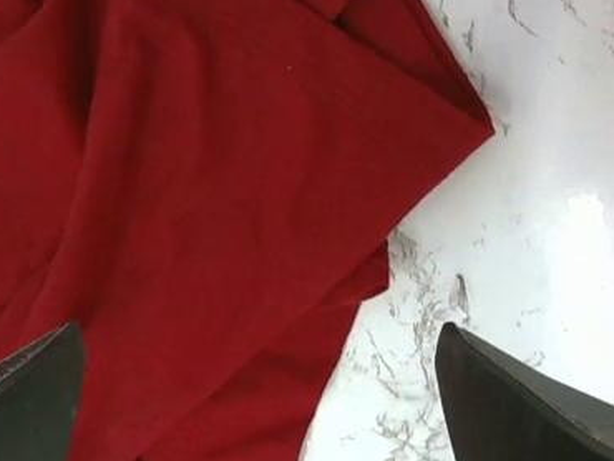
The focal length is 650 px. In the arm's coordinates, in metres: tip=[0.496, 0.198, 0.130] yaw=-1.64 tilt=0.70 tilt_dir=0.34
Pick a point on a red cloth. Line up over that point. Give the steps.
Red cloth: at (163, 143)
Going straight down, the gripper lands at: (346, 251)
Error right in the picture ~ -0.071 m
Error up in the picture ~ 0.039 m
Picture right, in the arm's axes = (cos(yaw), sin(yaw)) = (cos(-1.64), sin(-1.64)) = (-0.069, -0.998)
Picture up, in the arm's axes = (-sin(yaw), cos(yaw)) = (0.998, -0.069)
Move = error right * picture right + error up * picture up = -0.071 * (-0.069, -0.998) + 0.039 * (0.998, -0.069) = (0.044, 0.068) m
Target = tip + move = (0.496, 0.198) + (0.044, 0.068) = (0.540, 0.266) m
Length of the move = sqrt(0.044**2 + 0.068**2) = 0.081 m
Already lined up (within 0.02 m)? 0.081 >= 0.02, so no
